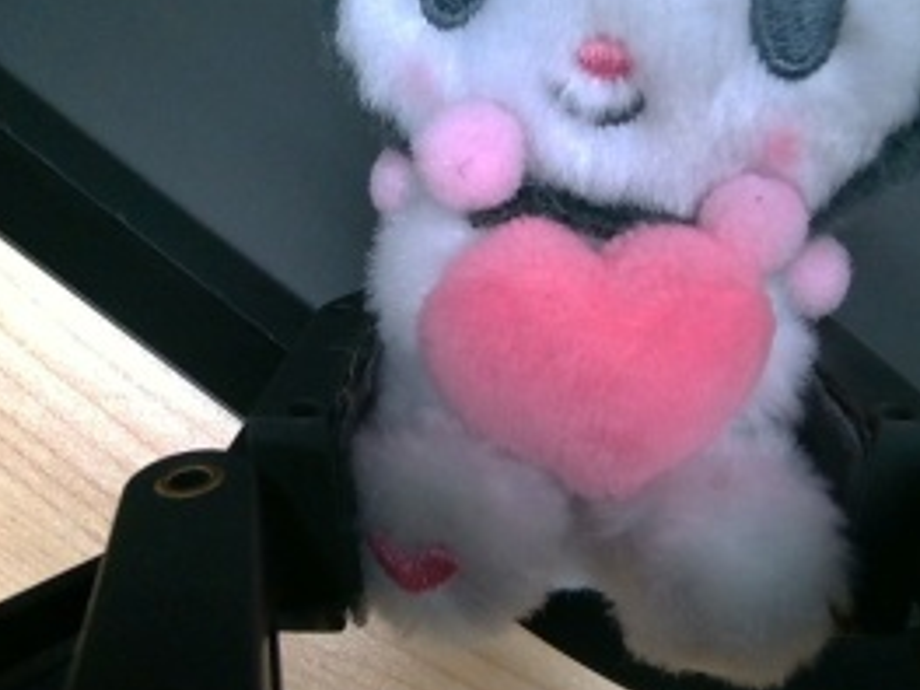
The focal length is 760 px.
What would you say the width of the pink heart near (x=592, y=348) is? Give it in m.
0.026
